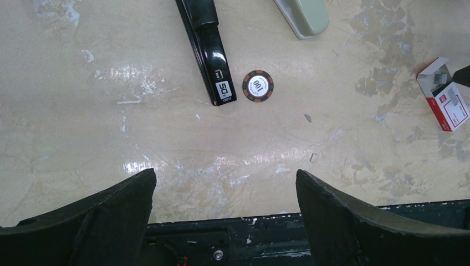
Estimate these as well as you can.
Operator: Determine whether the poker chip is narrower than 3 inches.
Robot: Yes
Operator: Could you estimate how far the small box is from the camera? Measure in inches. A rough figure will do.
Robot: 13 inches
